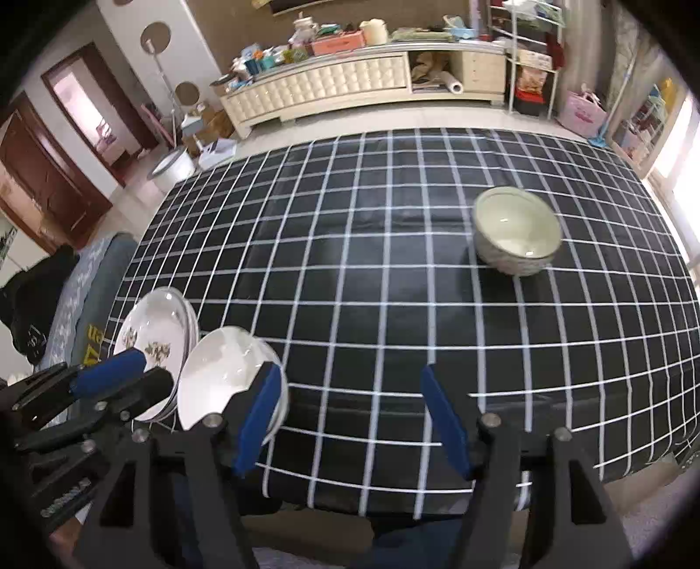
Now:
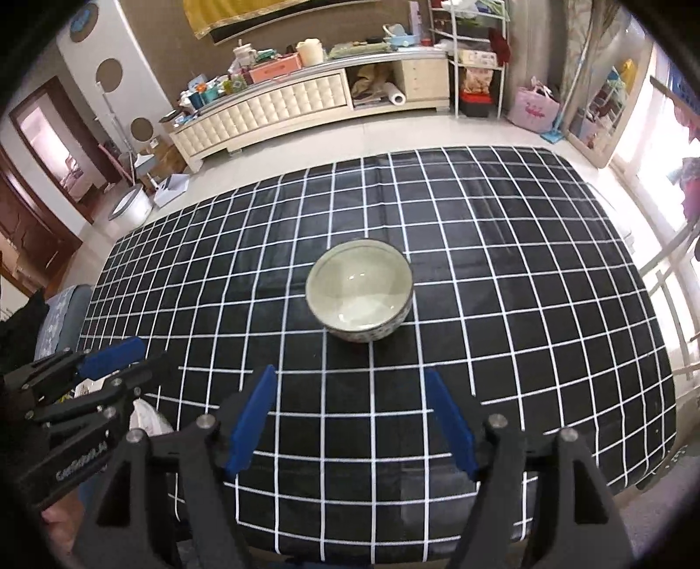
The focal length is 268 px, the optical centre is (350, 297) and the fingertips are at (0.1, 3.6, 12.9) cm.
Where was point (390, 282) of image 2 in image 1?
[528, 229]
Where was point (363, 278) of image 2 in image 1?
[505, 223]
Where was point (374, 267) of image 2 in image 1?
[516, 214]
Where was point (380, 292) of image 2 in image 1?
[519, 237]
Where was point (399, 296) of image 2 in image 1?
[536, 243]
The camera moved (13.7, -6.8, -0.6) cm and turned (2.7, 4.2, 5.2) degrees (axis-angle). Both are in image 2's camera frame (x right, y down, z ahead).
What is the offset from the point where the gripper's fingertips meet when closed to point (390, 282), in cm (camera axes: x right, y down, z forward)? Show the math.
Same point in image 1: (528, 229)
Lens distortion: too large to triangulate
Depth by eye ~ 27.3 cm
Right of the camera = (x - centre x) * depth / focal length = (390 - 350) * 27.3 / 268 = 4.1 cm
Down from the camera = (y - centre y) * depth / focal length = (282 - 297) * 27.3 / 268 = -1.5 cm
From the fingertips = (right, down, depth) - fingertips = (4.1, -1.5, 27.3) - (0.1, 3.6, 12.9) = (4.0, -5.1, 14.4) cm
Would closing now pinch that exact spot? no
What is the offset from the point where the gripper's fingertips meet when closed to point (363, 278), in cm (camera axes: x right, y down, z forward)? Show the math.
Same point in image 1: (505, 223)
Lens distortion: too large to triangulate
Depth by eye ~ 28.2 cm
Right of the camera = (x - centre x) * depth / focal length = (363 - 350) * 28.2 / 268 = 1.4 cm
Down from the camera = (y - centre y) * depth / focal length = (278 - 297) * 28.2 / 268 = -2.0 cm
From the fingertips = (right, down, depth) - fingertips = (1.4, -2.0, 28.2) - (0.1, 3.6, 12.9) = (1.3, -5.6, 15.3) cm
Would closing now pinch that exact spot? no
